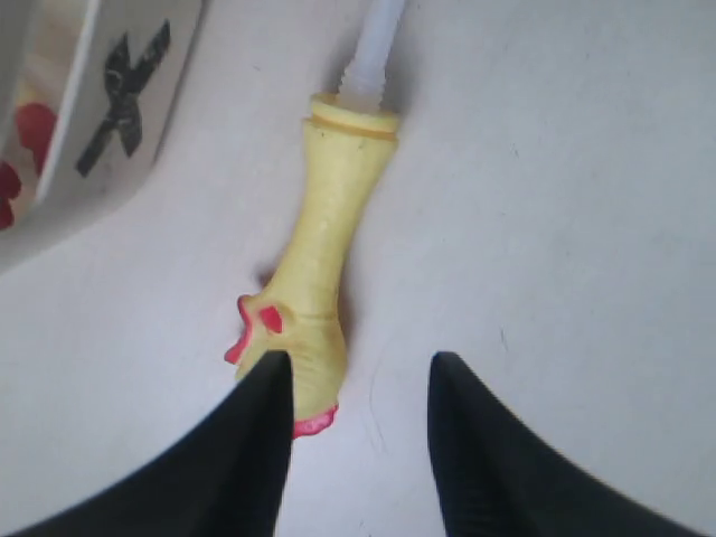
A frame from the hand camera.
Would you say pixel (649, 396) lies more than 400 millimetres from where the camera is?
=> no
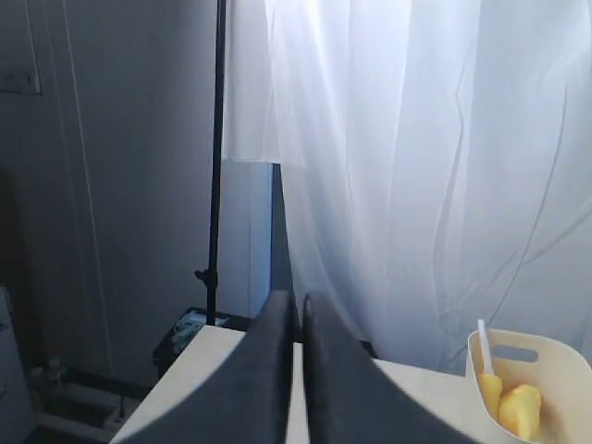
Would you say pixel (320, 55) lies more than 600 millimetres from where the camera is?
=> yes
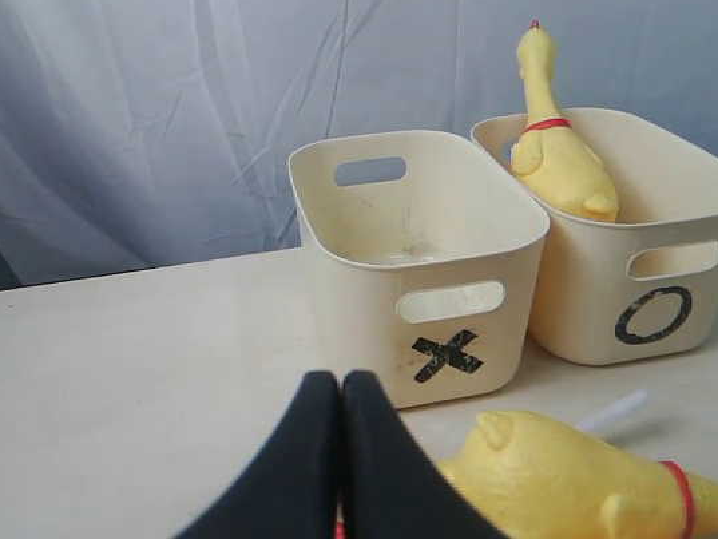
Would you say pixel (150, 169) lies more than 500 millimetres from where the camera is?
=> yes
